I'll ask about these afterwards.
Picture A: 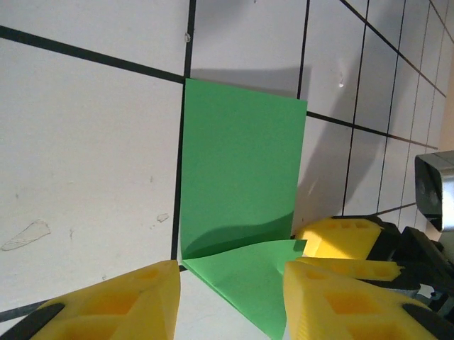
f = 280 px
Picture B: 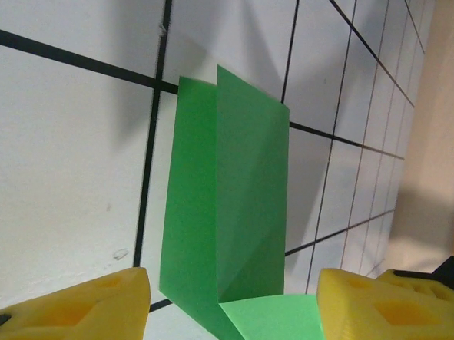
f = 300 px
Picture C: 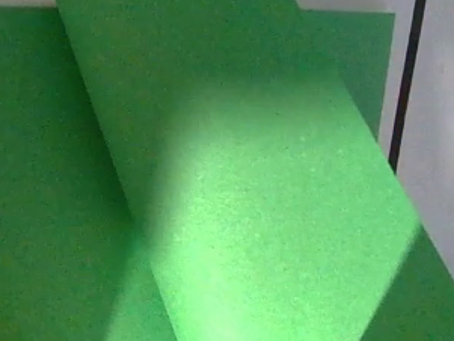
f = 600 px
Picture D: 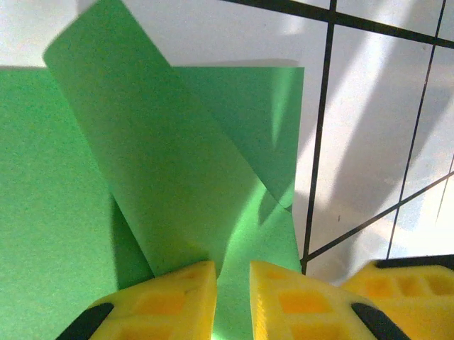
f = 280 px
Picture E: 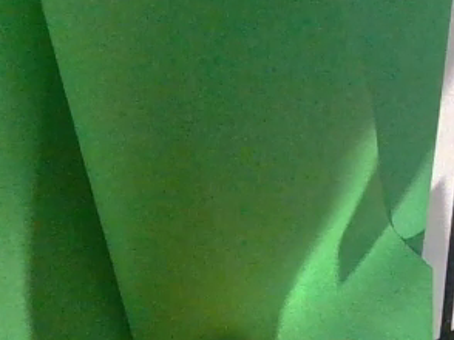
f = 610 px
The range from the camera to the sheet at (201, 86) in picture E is 7.3 cm.
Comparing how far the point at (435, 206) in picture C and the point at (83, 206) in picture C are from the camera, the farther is the point at (435, 206) in picture C.
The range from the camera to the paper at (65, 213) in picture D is 6.1 cm.
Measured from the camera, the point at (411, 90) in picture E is 9.8 cm away.
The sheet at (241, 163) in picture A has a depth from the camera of 17.6 cm.
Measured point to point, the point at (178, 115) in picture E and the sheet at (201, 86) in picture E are 0.4 cm apart.
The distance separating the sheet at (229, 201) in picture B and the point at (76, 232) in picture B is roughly 6.1 cm.
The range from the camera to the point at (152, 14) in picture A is 12.6 cm.
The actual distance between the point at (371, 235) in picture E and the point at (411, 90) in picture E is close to 2.5 cm.
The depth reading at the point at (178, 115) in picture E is 7.2 cm.
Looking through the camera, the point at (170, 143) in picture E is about 7.3 cm away.
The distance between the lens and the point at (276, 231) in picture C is 8.1 cm.
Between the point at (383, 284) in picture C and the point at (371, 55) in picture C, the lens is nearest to the point at (383, 284) in picture C.
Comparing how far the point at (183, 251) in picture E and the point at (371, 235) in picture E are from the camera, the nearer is the point at (183, 251) in picture E.
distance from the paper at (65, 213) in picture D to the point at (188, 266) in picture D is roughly 3.9 cm
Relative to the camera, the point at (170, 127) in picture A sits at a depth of 13.9 cm.
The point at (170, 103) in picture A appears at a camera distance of 13.8 cm.
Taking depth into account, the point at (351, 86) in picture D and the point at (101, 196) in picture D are 10.4 cm apart.
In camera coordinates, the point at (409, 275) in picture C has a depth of 8.4 cm.
